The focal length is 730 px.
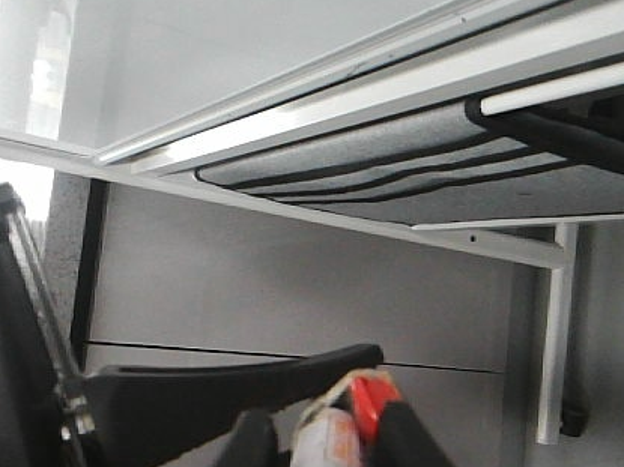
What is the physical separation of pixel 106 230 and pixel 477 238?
0.52 meters

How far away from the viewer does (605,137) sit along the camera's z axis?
493mm

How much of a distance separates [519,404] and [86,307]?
72.3 centimetres

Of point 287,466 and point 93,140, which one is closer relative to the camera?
point 287,466

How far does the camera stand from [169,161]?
68.1cm

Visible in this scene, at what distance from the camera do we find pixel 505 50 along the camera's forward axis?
33.3 centimetres

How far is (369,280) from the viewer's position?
1.00 m

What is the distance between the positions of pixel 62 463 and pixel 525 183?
1.561ft

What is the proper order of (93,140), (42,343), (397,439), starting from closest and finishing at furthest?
(397,439)
(42,343)
(93,140)

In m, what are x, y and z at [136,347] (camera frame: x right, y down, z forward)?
(-0.197, 0.128, 0.829)

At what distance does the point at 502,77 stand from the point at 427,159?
0.19 m

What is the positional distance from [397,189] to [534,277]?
61.7 cm

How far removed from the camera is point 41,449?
0.530 feet

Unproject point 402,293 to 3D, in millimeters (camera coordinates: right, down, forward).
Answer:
(127, 85, 1033)

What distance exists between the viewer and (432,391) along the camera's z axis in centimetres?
107.5

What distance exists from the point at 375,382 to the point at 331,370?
6.1 centimetres

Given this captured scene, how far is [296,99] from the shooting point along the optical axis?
0.48m

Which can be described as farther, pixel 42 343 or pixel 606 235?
pixel 606 235

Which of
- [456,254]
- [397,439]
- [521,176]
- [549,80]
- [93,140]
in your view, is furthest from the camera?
[456,254]

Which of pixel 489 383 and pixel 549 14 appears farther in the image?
pixel 489 383

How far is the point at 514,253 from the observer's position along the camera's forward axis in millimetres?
1098

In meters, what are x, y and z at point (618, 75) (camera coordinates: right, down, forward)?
(0.144, -0.074, 0.347)

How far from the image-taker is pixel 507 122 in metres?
0.45
